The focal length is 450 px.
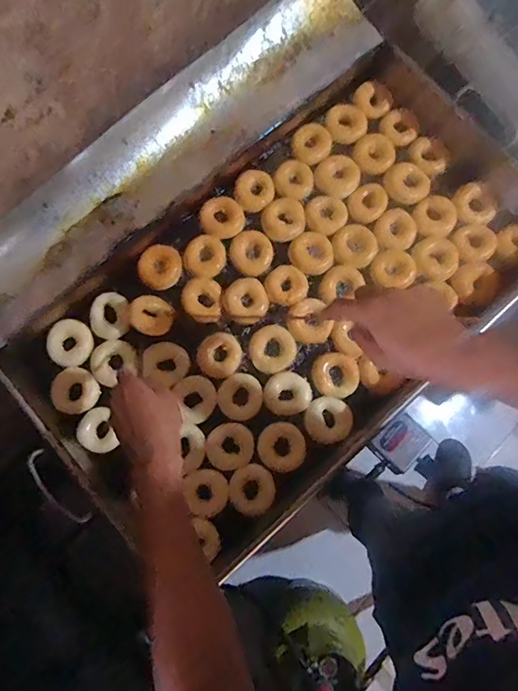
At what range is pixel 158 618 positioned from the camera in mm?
442

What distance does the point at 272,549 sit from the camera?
4.627ft

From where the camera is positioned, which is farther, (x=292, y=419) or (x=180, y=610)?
(x=292, y=419)

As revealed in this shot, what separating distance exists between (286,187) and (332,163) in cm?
9.9

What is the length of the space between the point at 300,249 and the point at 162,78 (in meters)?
0.340

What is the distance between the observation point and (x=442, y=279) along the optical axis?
77.4 centimetres

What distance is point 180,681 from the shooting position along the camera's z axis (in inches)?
16.50

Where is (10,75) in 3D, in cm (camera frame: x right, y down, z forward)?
(-26.1, -28.4, 44.9)

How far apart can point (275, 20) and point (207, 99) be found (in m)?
0.174

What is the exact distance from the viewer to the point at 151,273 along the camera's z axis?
752 mm

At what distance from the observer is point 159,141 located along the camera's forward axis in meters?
0.686

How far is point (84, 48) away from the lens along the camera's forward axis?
0.485 metres

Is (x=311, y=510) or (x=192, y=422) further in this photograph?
(x=311, y=510)

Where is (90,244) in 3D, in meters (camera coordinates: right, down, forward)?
(-0.259, -0.156, 0.672)

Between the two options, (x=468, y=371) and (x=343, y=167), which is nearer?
(x=468, y=371)

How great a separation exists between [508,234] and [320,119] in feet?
1.294

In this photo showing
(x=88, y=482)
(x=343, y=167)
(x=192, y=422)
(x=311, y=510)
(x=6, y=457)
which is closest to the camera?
(x=88, y=482)

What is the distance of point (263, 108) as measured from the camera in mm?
739

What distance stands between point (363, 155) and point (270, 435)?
532 millimetres

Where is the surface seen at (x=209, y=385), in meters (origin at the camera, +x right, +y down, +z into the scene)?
(-0.082, 0.064, 0.743)

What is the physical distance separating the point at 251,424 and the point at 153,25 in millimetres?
579

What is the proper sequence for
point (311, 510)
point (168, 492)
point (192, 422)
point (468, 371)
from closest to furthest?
point (468, 371) → point (168, 492) → point (192, 422) → point (311, 510)

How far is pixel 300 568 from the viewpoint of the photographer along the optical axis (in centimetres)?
141.2
